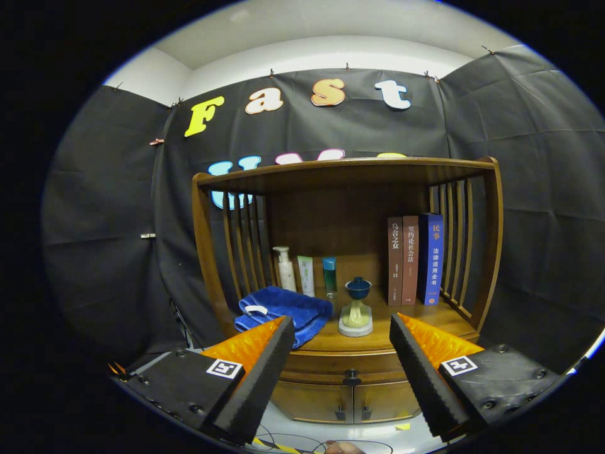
Query: So how far away from us is the small blue-topped stand near [357, 308] in this picture?
Result: About 39.4 centimetres.
Query: distance from camera to the spot at [472, 172]?
Result: About 27.8 centimetres.
Query: Which is the more faraway one, the spot at [215, 121] or the spot at [379, 248]?
Result: The spot at [215, 121].
Query: Along the viewing direction, how far away is the spot at [348, 358]?
Result: About 28.3 centimetres.
Query: Is the spot at [496, 207] nearer to the point the photo was taken from than the spot at [413, 295]? Reply YES or NO.
Result: YES.
Query: how far away is the spot at [349, 309] from the camera in this shot
Result: About 43.4 centimetres.
